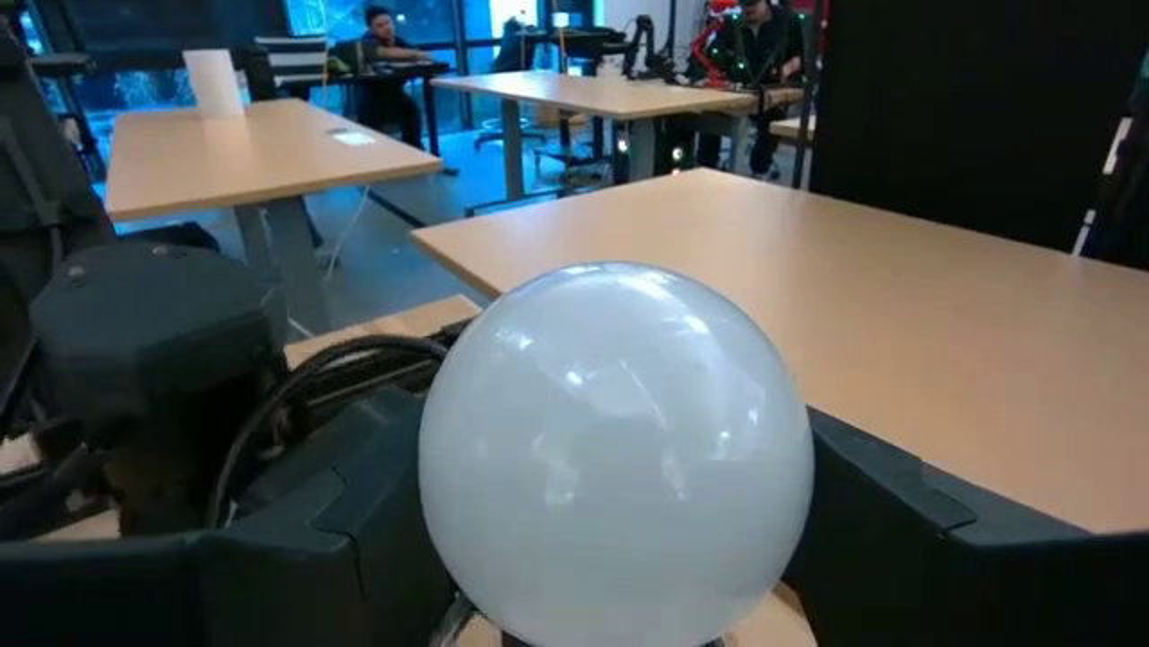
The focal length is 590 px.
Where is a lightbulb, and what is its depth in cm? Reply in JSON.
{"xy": [611, 448], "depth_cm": 7.3}
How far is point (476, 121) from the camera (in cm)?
465.1
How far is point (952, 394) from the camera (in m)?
0.55
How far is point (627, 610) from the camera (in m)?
0.07
